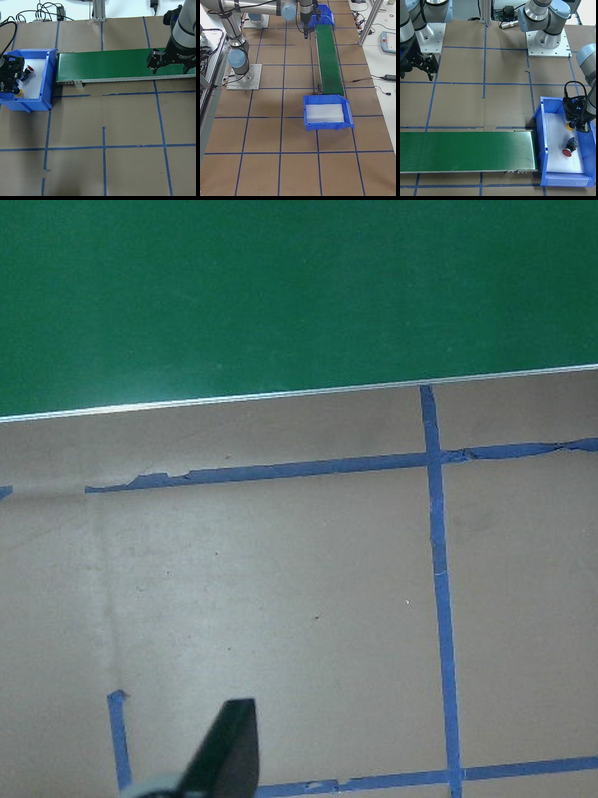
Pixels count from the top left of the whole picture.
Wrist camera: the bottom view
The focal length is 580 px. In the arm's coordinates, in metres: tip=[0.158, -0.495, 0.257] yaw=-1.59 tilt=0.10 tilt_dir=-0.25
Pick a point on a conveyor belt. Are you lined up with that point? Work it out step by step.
Conveyor belt: at (358, 286)
Where the gripper would land: (395, 571)
Error right in the picture ≈ -0.020 m
Error up in the picture ≈ 0.180 m
Picture right, in the arm's axes = (cos(yaw), sin(yaw)) = (cos(-1.59), sin(-1.59)) = (-0.019, -1.000)
Picture up, in the arm's axes = (-sin(yaw), cos(yaw)) = (1.000, -0.019)
Move = error right × picture right + error up × picture up = -0.020 × (-0.019, -1.000) + 0.180 × (1.000, -0.019) = (0.180, 0.017) m
Target = tip + move = (0.158, -0.495) + (0.180, 0.017) = (0.338, -0.478) m
Distance to move = √(0.180² + 0.017²) = 0.181 m
Lined up (within 0.02 m)? 0.181 ≥ 0.02, so no
